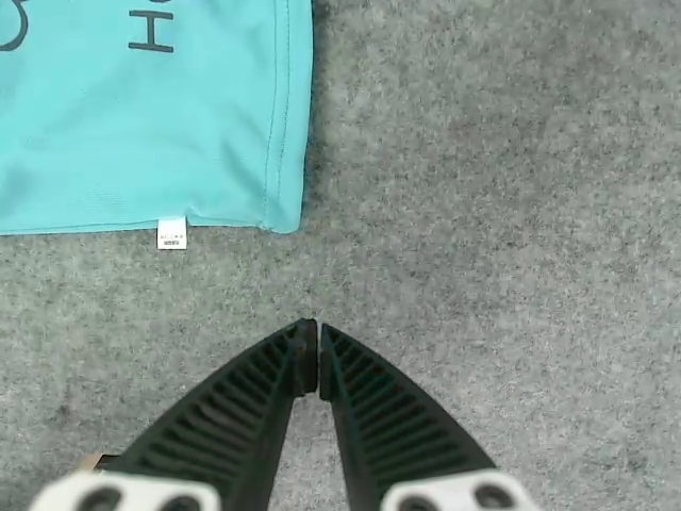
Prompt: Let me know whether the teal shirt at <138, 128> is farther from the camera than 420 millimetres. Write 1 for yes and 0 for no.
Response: 0

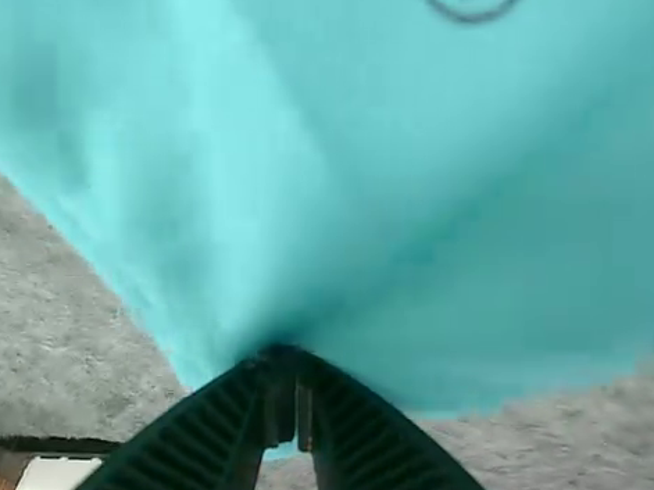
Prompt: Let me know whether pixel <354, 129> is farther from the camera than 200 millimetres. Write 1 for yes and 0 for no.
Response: 0

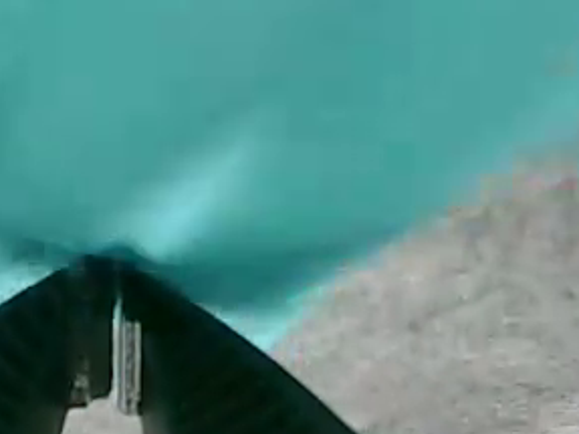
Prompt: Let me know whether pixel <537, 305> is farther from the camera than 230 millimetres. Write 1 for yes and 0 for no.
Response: 0

